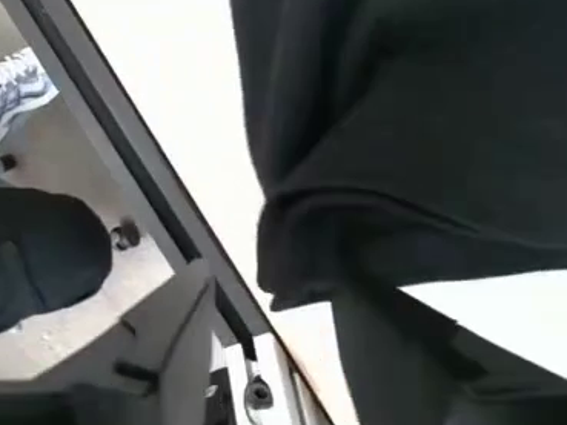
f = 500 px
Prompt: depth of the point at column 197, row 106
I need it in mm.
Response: I'd say 146 mm.

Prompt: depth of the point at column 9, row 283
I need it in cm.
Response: The point at column 9, row 283 sits about 51.0 cm away.

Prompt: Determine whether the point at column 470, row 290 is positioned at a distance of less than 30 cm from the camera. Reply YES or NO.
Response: YES

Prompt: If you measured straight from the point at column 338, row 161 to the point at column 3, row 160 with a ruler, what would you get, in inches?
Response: Roughly 44.7 in in a straight line.

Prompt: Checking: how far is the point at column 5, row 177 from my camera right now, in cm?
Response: Depth: 106.3 cm.

